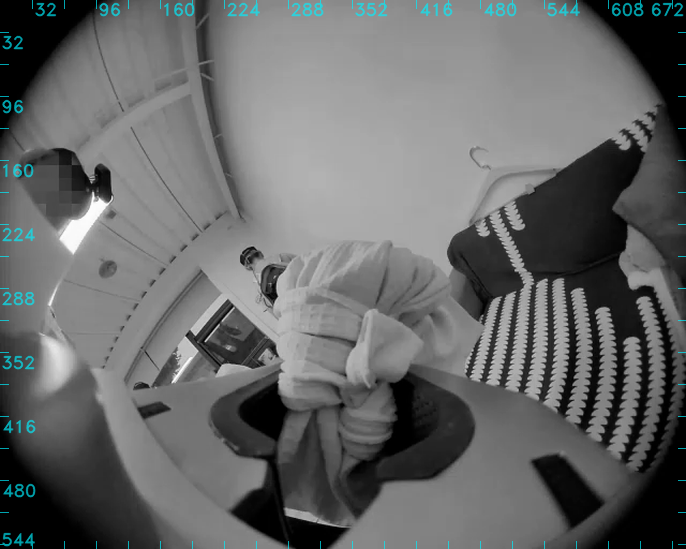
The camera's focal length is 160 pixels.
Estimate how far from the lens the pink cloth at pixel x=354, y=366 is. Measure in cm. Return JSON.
{"estimate_cm": 5.8}
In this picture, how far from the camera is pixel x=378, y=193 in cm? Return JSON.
{"estimate_cm": 71.2}
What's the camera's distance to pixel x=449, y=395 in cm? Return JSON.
{"estimate_cm": 4.3}
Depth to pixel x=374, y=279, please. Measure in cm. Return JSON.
{"estimate_cm": 7.4}
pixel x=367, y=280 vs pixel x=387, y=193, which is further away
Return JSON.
{"estimate": "pixel x=387, y=193"}
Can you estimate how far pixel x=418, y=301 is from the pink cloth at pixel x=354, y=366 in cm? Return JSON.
{"estimate_cm": 4.4}
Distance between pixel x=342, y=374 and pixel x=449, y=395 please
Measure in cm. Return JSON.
{"estimate_cm": 4.1}
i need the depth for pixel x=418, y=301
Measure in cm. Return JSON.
{"estimate_cm": 7.6}
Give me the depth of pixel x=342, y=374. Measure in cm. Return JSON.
{"estimate_cm": 6.1}
